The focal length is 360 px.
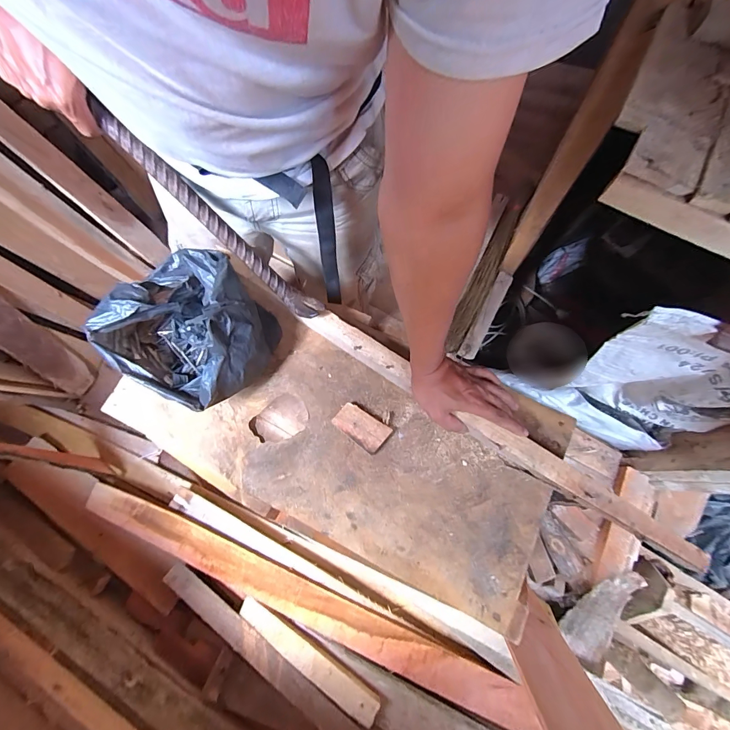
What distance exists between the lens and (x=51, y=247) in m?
1.009

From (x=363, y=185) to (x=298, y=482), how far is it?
41.4 centimetres

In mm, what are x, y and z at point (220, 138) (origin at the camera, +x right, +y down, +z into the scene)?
(-121, -189, 289)

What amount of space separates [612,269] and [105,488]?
1.722m

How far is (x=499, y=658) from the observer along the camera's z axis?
844mm

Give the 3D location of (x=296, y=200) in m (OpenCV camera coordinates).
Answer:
(-0.079, -0.189, 0.404)

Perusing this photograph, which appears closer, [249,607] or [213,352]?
[213,352]

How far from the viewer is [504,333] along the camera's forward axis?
4.882ft

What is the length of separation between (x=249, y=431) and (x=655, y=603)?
1.156 m

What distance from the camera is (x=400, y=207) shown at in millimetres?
262

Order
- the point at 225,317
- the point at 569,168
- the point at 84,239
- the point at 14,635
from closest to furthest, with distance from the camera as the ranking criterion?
the point at 225,317, the point at 14,635, the point at 569,168, the point at 84,239

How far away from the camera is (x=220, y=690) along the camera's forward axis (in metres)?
0.797

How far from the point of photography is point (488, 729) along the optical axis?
0.790 m

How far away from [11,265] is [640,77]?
1400mm

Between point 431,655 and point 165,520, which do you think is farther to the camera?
point 165,520

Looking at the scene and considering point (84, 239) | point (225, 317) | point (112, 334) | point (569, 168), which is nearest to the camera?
point (225, 317)

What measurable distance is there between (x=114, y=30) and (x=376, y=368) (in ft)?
1.365

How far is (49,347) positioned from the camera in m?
1.044

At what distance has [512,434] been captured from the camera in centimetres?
46.9

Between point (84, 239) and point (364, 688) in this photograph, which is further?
point (84, 239)

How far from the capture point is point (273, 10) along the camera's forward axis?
160 millimetres

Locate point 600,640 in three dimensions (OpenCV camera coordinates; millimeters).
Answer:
(552, 648, 880)

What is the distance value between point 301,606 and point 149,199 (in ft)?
4.769
